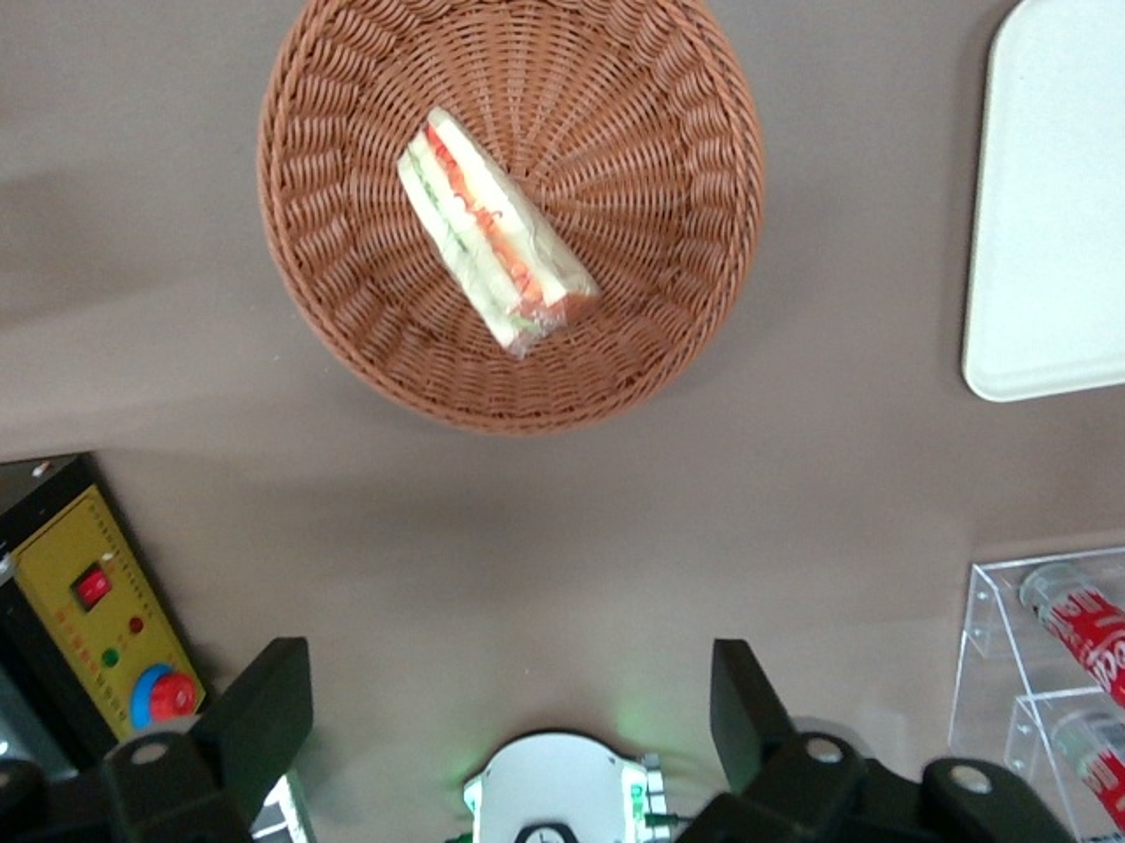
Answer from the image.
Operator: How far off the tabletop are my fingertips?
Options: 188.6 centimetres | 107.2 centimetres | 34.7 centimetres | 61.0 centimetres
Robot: 34.7 centimetres
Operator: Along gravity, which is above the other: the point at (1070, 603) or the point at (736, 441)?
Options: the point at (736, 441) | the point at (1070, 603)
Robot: the point at (1070, 603)
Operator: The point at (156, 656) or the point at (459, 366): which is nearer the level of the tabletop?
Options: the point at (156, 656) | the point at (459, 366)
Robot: the point at (459, 366)
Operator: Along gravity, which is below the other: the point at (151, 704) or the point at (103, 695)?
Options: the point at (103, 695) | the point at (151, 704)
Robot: the point at (151, 704)
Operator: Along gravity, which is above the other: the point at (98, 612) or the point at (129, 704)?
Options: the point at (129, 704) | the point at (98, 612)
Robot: the point at (129, 704)
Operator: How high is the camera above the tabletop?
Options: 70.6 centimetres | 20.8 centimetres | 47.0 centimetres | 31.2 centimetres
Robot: 47.0 centimetres
